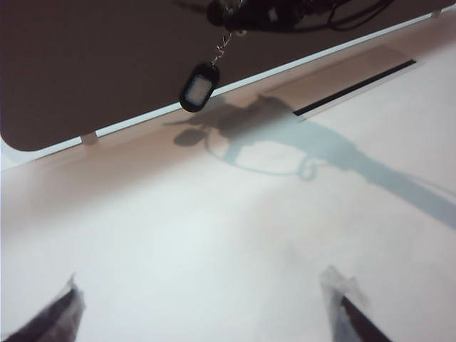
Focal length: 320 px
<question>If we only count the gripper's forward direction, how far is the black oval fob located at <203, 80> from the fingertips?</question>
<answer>About 0.401 meters along the axis.</answer>
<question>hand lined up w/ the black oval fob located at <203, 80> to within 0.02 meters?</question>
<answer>No.</answer>
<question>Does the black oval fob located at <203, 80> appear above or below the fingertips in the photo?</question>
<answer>The black oval fob located at <203, 80> appears above the fingertips in the photo.</answer>
